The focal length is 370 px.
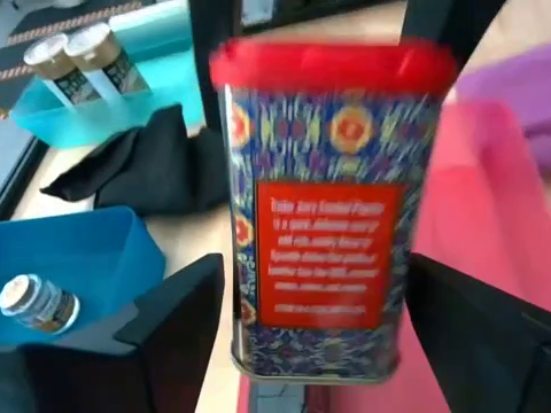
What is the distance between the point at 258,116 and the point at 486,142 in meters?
0.29

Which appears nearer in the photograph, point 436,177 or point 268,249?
point 268,249

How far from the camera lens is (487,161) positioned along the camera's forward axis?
308 millimetres

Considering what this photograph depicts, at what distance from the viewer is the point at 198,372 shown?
86mm

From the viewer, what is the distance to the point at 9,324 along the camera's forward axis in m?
0.37

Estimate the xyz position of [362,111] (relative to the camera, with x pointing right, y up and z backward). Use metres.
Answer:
(0.016, 0.018, -0.069)

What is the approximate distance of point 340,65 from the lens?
66 mm

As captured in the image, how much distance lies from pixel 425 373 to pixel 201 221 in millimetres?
236

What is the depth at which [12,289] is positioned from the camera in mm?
309

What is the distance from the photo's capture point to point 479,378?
7.1 cm

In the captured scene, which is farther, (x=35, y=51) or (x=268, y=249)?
(x=35, y=51)

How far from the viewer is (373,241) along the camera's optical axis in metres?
0.08

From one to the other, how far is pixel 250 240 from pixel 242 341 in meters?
0.03

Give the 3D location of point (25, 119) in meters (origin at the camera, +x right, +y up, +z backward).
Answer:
(-0.312, 0.108, -0.462)

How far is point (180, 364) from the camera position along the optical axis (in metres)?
0.07

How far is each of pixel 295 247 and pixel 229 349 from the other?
235 millimetres

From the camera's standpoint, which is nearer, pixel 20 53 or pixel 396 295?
pixel 396 295
